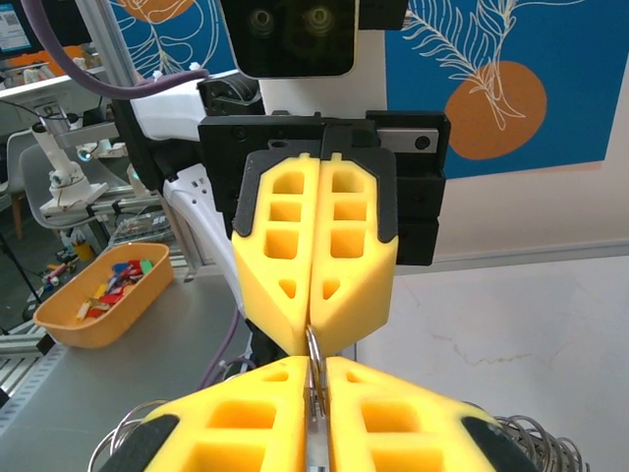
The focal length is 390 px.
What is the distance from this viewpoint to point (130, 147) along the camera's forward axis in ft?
1.445

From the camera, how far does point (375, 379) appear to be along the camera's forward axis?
78mm

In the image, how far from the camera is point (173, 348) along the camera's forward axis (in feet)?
2.083

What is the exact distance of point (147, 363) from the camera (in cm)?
61.7

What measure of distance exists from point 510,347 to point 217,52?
0.625 metres

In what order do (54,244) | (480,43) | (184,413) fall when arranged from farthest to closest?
(54,244) → (480,43) → (184,413)

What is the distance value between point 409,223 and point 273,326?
0.276 ft

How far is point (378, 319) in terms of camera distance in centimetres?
11.9

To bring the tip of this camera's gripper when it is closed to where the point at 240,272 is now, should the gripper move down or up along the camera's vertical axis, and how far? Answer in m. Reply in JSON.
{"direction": "up", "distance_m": 0.023}

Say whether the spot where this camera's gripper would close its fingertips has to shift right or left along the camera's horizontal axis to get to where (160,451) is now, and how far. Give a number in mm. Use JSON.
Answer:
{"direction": "left", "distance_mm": 23}

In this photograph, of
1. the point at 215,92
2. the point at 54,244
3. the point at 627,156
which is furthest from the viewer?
the point at 54,244

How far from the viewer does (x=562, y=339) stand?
52.2 cm

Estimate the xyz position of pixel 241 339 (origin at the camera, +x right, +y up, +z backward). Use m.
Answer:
(-0.116, -0.169, -0.628)

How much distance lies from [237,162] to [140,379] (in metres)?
0.555

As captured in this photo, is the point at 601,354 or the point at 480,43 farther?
the point at 480,43

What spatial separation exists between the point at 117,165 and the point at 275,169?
1.337 meters

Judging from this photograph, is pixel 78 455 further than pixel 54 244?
No

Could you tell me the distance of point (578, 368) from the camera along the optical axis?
482 millimetres

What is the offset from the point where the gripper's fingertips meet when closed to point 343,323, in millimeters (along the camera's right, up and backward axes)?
(7, 10, -11)

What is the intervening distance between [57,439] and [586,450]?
65.3 cm

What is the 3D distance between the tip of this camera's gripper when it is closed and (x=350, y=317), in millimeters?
19

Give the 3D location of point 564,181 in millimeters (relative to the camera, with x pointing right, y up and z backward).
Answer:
(454, 98, -689)

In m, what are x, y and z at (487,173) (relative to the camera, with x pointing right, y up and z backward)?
(0.315, 0.112, -0.690)

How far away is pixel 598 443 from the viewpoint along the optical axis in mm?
407

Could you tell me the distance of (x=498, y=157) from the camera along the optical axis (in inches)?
26.52

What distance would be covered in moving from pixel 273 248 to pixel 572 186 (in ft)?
2.489
